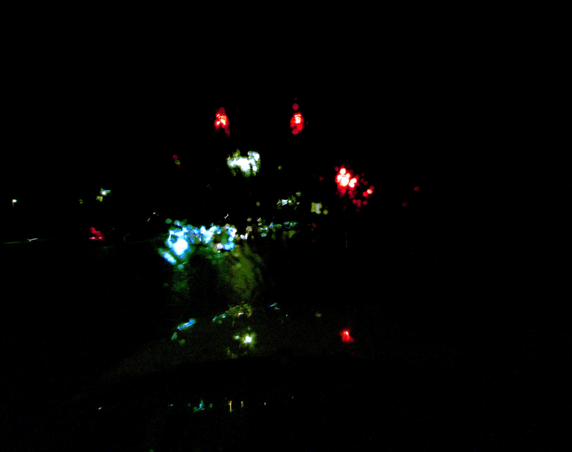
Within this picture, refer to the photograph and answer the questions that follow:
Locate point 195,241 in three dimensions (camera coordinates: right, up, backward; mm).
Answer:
(-8354, -1456, -18950)

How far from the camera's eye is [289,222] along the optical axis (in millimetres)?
70759

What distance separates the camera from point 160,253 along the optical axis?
1277 centimetres

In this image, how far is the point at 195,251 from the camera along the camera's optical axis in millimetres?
18809

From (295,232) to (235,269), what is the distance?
63.4 metres

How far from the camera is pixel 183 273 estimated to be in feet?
23.0

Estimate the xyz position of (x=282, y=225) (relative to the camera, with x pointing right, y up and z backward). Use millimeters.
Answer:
(-2610, -150, -70846)

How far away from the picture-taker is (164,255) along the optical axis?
37.8ft

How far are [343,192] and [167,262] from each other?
77.6ft

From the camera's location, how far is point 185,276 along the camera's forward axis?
21.7ft

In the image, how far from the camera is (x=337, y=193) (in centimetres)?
978

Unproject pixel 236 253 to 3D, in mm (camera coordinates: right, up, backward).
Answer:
(-2962, -1550, -11888)

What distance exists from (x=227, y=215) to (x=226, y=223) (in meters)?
0.80

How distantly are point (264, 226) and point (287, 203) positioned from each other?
16.4 metres

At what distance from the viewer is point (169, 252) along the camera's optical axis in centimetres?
1260

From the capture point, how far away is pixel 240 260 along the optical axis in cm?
944

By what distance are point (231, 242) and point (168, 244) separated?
9.83 m
